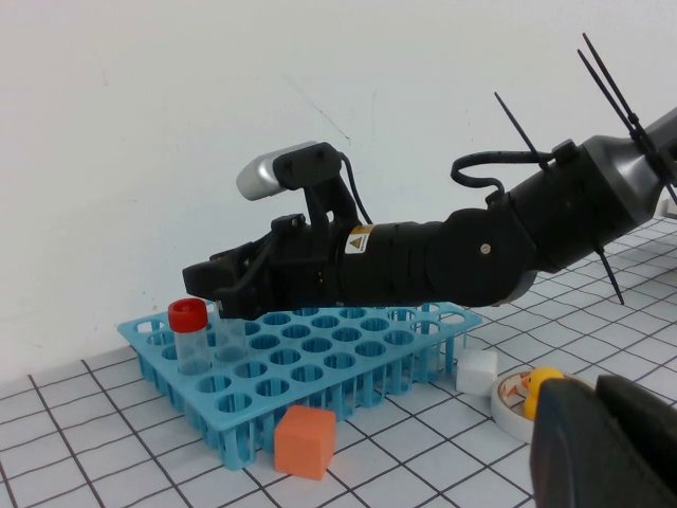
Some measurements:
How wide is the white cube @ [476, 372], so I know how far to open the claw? Roughly 3.6 centimeters
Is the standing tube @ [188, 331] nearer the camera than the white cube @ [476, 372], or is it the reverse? The standing tube
